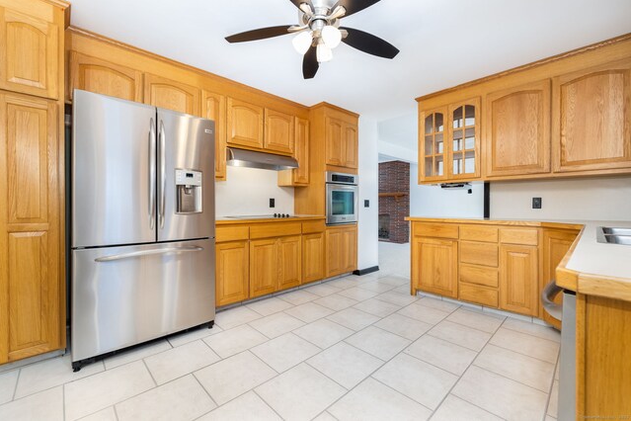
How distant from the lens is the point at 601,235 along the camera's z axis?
1380 mm

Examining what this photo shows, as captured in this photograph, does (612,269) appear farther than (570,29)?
No

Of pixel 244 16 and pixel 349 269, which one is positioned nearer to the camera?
pixel 244 16

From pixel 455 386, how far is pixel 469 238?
158cm

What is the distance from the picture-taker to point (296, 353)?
77.0 inches

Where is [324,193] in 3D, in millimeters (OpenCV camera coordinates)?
(117, -231, 3656)

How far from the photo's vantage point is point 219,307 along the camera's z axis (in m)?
2.74

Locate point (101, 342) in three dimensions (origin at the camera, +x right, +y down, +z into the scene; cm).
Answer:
(-142, 87, 182)

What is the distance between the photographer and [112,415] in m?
1.37

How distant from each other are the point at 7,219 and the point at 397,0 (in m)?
2.79

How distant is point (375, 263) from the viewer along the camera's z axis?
4.43 m

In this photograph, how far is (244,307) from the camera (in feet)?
9.33

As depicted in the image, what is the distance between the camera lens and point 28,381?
5.33 feet

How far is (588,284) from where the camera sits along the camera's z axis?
593mm

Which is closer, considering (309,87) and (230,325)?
(230,325)

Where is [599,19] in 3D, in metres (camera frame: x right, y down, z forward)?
(2.03, -1.37, 1.97)

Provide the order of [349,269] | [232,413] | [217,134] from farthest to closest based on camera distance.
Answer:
[349,269] > [217,134] > [232,413]

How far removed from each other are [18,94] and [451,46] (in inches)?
123

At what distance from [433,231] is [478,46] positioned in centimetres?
177

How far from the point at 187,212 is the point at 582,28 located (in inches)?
131

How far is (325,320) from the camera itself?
2.51 m

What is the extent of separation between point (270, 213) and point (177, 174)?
1.71m

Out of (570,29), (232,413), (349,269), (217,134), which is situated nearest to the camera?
(232,413)
